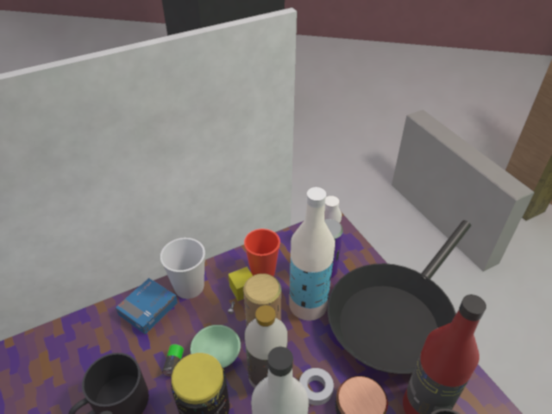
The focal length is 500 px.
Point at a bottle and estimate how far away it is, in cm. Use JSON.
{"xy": [311, 260], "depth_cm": 84.3}
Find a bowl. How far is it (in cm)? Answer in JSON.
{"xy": [217, 343], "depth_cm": 92.8}
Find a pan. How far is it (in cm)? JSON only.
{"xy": [391, 310], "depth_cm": 98.1}
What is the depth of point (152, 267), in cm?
136.4
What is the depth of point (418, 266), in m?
2.191
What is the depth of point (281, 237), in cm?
112.4
